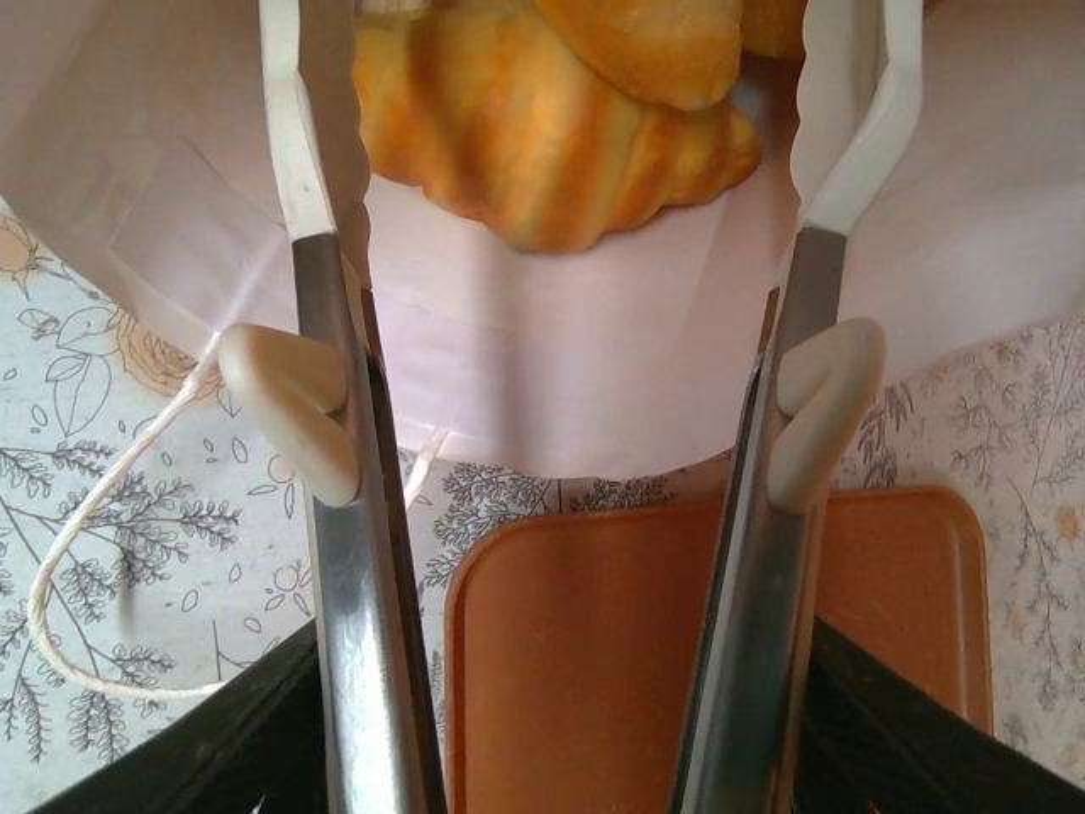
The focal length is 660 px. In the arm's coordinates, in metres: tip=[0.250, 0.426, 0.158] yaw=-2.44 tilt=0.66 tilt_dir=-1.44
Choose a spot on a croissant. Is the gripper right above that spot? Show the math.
Croissant: pixel (484, 114)
Spot straight below the gripper: (394, 534)
Error right in the picture ≈ 0.010 m
Error up in the picture ≈ 0.116 m
Picture right, in the arm's axes = (cos(yaw), sin(yaw)) = (cos(-2.44), sin(-2.44)) = (-0.764, -0.645)
Picture up, in the arm's axes = (-sin(yaw), cos(yaw)) = (0.645, -0.764)
Move = error right × picture right + error up × picture up = 0.010 × (-0.764, -0.645) + 0.116 × (0.645, -0.764) = (0.067, -0.095) m
New position = tip + move = (0.250, 0.426) + (0.067, -0.095) = (0.317, 0.331) m
Length of the move = √(0.067² + (-0.095)²) = 0.116 m
Lined up (within 0.02 m)? 0.116 ≥ 0.02, so no
